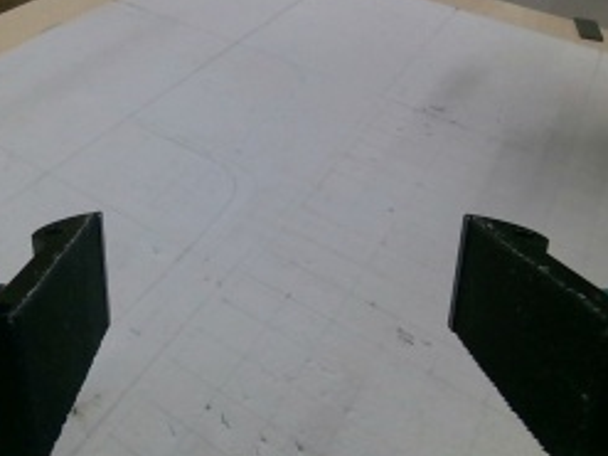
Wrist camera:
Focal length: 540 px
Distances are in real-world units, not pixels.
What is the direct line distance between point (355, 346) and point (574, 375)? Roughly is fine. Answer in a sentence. It comes to 0.17 metres.
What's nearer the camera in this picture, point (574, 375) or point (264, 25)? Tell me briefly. Point (574, 375).
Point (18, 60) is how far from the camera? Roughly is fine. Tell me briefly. Roughly 0.37 metres from the viewpoint.
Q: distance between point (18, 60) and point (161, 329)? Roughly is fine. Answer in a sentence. The distance is about 0.26 metres.
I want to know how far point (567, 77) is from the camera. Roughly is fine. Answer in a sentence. Its depth is about 0.46 metres.
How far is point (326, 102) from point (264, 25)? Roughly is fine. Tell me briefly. Approximately 0.12 metres.
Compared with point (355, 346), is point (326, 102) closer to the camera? No.
